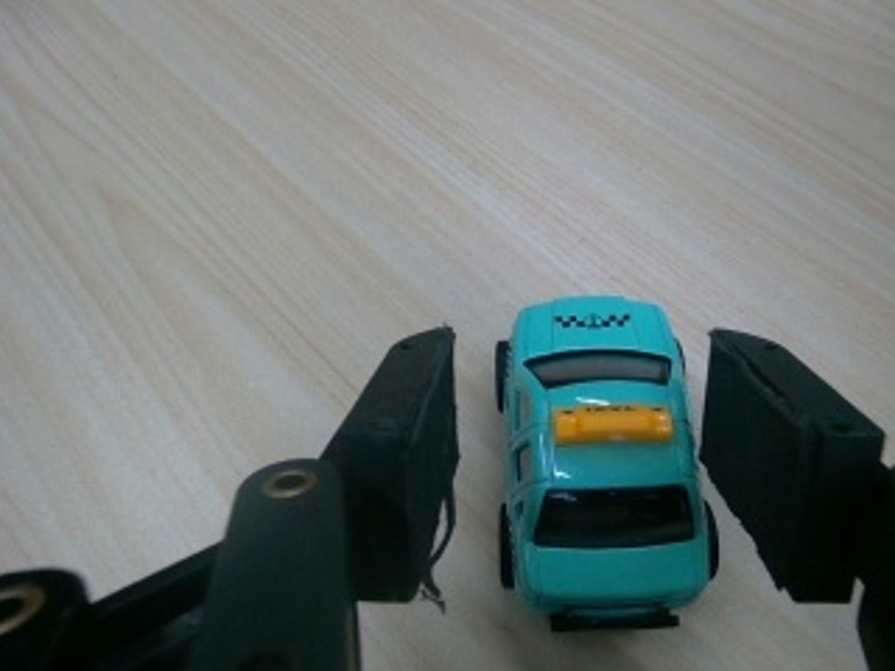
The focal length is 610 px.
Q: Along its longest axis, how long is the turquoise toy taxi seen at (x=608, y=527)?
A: 65 mm.
